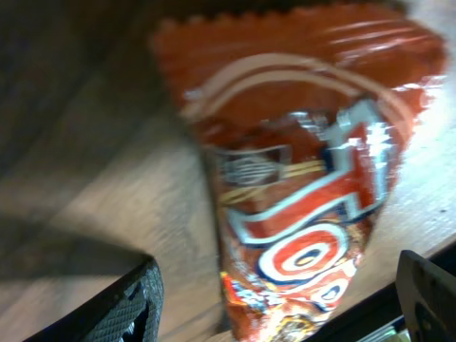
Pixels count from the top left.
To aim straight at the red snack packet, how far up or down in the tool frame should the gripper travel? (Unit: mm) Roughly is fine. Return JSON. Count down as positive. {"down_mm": -63}
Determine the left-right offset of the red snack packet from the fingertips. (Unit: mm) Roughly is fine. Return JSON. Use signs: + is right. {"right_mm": 4}
